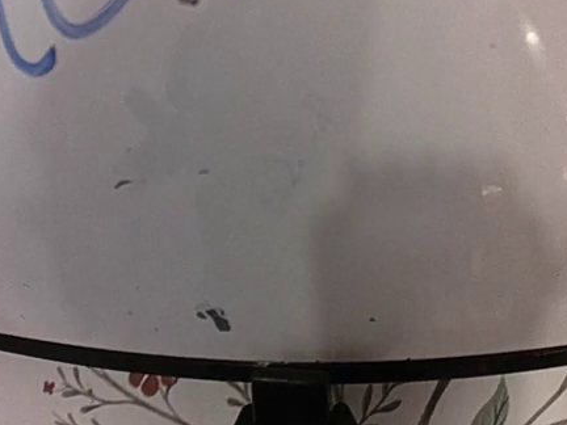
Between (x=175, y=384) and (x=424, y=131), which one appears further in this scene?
(x=175, y=384)

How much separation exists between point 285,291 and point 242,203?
0.019 meters

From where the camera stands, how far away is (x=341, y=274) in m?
0.082

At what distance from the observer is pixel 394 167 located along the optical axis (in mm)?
72

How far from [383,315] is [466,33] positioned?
0.053 meters

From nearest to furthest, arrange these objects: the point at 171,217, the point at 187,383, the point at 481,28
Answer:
1. the point at 481,28
2. the point at 171,217
3. the point at 187,383

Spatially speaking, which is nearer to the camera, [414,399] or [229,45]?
[229,45]

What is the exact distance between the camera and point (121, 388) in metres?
0.105

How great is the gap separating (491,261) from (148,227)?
0.213 ft

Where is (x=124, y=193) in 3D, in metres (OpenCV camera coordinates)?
(-0.030, -0.003, 0.081)

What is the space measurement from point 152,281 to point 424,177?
0.057 m

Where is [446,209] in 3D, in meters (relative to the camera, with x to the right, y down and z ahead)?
(0.028, 0.000, 0.074)

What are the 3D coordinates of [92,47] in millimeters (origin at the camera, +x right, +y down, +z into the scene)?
(-34, -29, 71)

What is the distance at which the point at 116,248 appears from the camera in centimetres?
8.7

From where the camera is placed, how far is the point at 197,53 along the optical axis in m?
0.069

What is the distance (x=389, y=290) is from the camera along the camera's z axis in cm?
8.2

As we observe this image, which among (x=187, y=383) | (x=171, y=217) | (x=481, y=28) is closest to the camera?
(x=481, y=28)

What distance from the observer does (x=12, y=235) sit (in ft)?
0.295

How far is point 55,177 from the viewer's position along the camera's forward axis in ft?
0.269

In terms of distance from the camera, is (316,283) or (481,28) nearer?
(481,28)

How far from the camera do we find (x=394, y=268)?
80 millimetres

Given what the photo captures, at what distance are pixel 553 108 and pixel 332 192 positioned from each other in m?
0.041
